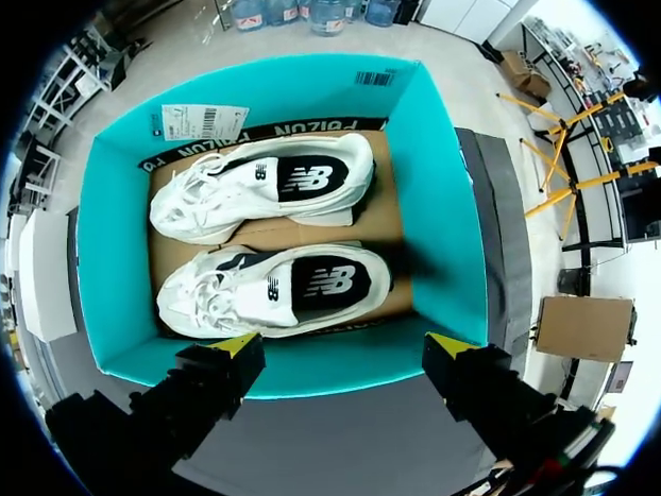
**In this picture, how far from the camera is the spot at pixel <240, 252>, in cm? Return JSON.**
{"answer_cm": 24.7}

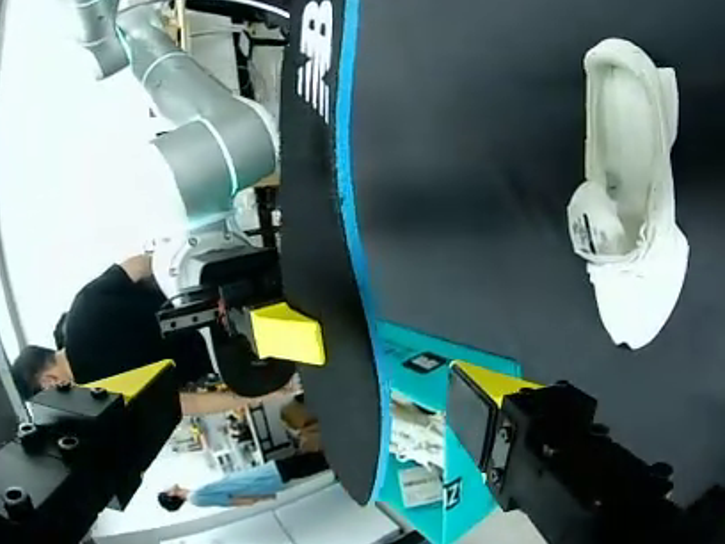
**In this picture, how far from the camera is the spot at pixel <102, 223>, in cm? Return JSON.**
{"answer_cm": 246.2}

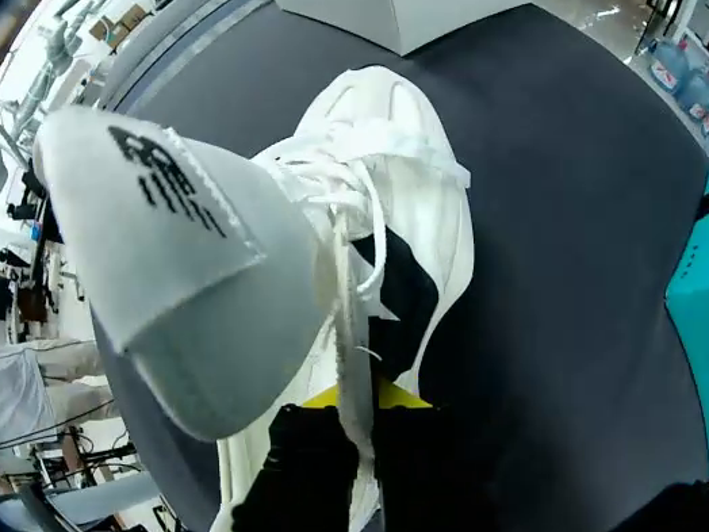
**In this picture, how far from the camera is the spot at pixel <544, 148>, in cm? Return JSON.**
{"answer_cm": 21.1}

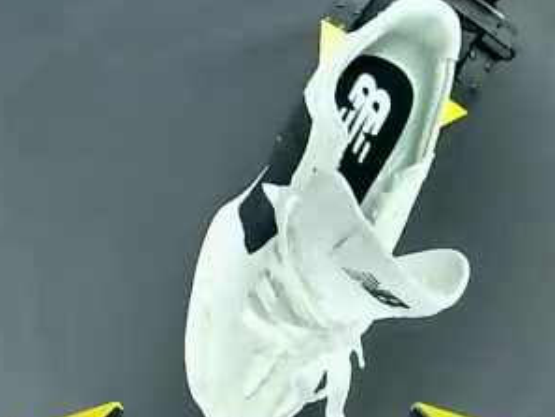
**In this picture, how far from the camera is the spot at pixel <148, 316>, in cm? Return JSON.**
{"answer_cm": 26.4}

